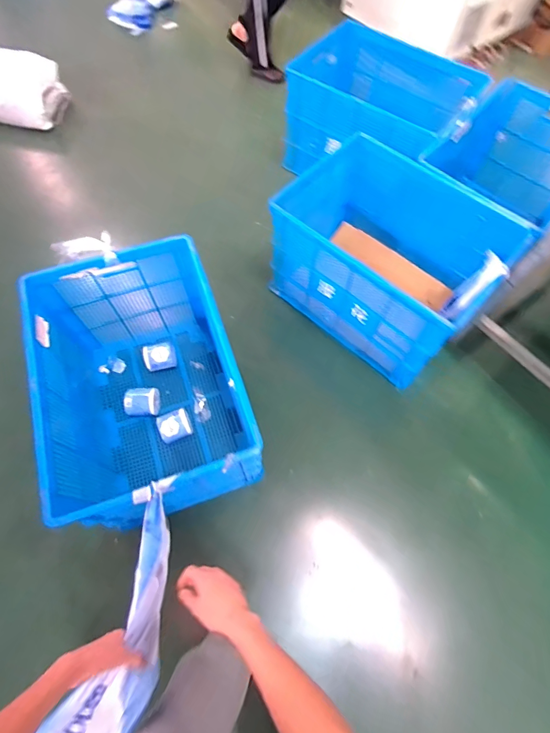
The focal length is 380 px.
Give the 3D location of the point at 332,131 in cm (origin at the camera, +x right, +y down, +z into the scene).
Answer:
(28.9, -117.2, 187.9)

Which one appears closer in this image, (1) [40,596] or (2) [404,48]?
(1) [40,596]

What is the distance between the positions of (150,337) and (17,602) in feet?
3.34

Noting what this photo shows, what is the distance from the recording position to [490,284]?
4.008 ft

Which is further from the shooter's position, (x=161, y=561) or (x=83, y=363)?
(x=83, y=363)

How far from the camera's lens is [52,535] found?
4.210 feet

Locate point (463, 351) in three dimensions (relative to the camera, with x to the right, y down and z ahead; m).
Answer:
(0.785, -0.062, 1.566)

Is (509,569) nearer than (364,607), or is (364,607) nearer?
(364,607)

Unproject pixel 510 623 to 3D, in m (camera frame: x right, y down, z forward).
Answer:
(0.956, 1.043, 1.527)

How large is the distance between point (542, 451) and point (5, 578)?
1.94 metres

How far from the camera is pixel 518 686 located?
1.47m

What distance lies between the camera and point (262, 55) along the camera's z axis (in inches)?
90.64

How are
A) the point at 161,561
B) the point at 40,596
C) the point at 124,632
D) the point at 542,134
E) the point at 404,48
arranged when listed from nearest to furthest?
the point at 124,632, the point at 161,561, the point at 40,596, the point at 542,134, the point at 404,48

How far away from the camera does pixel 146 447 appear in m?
1.42

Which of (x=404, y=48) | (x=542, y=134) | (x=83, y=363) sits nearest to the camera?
(x=83, y=363)

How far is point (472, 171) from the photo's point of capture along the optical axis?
1939mm

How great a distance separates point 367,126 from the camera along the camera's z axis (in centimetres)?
183.9

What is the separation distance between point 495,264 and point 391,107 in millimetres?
1331

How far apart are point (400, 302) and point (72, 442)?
1.15 meters

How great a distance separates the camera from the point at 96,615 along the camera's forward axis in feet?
4.00

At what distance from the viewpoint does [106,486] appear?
1252 mm

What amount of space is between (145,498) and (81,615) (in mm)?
647

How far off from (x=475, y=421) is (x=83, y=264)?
1562mm
